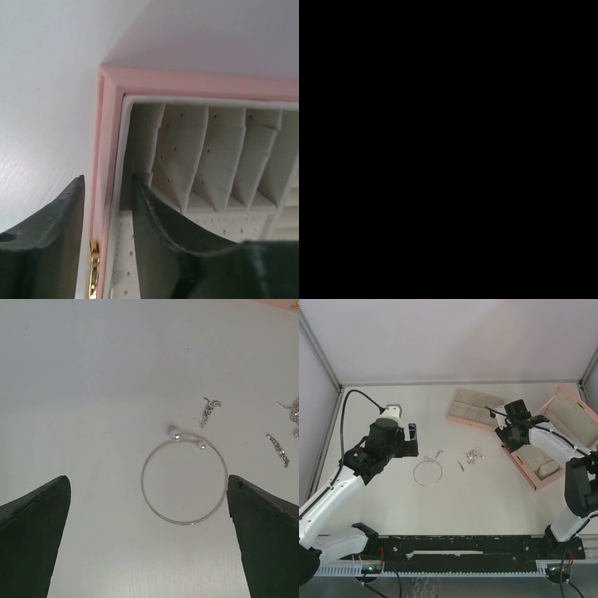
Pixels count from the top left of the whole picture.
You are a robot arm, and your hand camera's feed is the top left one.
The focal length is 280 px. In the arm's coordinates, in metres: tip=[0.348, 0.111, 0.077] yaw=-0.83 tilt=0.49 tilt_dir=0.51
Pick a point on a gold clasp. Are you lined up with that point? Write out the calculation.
Gold clasp: pixel (93, 272)
Spot straight below the gripper: (108, 182)
Gap right in the picture ≈ -0.010 m
Gap up in the picture ≈ -0.054 m
Picture right, in the arm's axes = (cos(yaw), sin(yaw)) = (cos(-0.83), sin(-0.83)) = (0.675, -0.738)
Picture up, in the arm's axes = (-sin(yaw), cos(yaw)) = (0.738, 0.675)
Move = gap right · picture right + gap up · picture up = -0.010 · (0.675, -0.738) + (-0.054) · (0.738, 0.675) = (-0.047, -0.029) m
New position = tip + move = (0.348, 0.111) + (-0.047, -0.029) = (0.301, 0.082) m
Distance to move = √((-0.047)² + (-0.029)²) = 0.055 m
Lined up (within 0.02 m)? 0.055 ≥ 0.02, so no
